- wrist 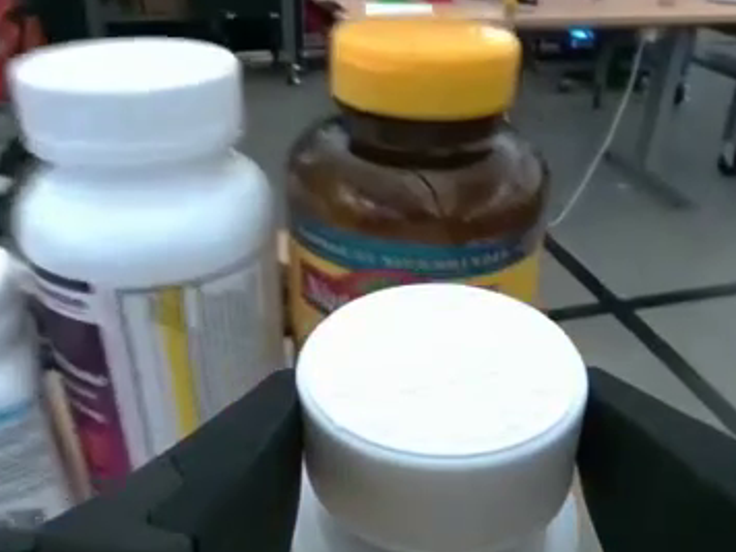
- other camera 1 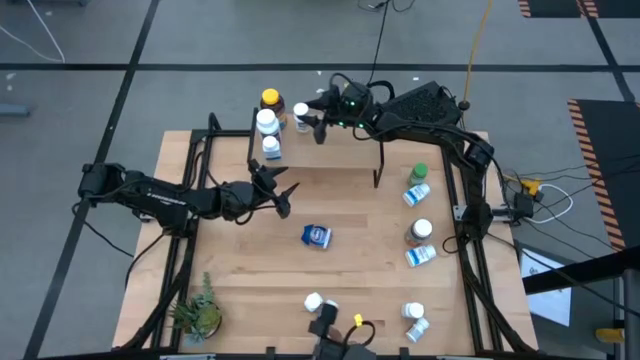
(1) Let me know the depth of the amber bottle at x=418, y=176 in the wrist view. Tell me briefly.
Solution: Depth: 162 mm.
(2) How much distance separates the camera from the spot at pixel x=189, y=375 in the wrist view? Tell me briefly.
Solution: Roughly 171 mm.
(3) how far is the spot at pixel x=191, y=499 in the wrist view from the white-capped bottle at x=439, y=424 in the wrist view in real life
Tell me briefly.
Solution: The distance is about 34 mm.
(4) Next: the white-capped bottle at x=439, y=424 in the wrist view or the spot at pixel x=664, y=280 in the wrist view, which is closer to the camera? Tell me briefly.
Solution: The white-capped bottle at x=439, y=424 in the wrist view is nearer the lens.
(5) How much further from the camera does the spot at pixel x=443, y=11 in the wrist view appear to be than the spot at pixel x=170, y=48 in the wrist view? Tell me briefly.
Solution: The spot at pixel x=443, y=11 in the wrist view sits 2044 mm further back.
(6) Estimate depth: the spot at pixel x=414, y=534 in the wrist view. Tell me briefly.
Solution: Estimated at 87 mm.
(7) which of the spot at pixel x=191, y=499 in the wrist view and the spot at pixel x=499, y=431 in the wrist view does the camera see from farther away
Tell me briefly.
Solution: It would be the spot at pixel x=499, y=431 in the wrist view.
